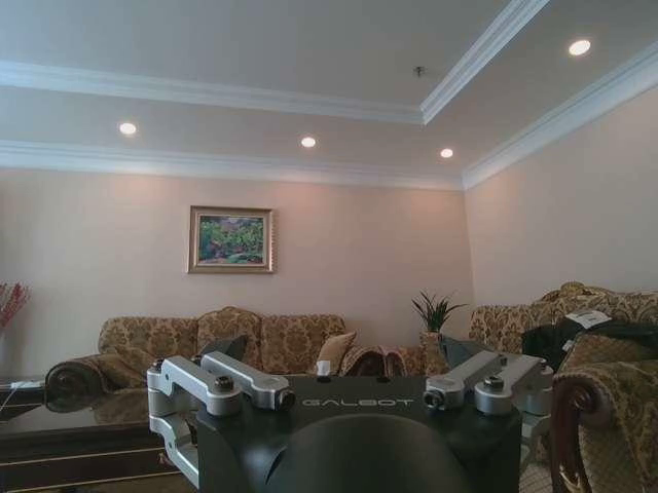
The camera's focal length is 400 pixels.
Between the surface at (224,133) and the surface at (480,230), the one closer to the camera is the surface at (224,133).
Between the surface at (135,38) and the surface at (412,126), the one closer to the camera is the surface at (135,38).
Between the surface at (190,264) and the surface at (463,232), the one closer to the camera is the surface at (190,264).
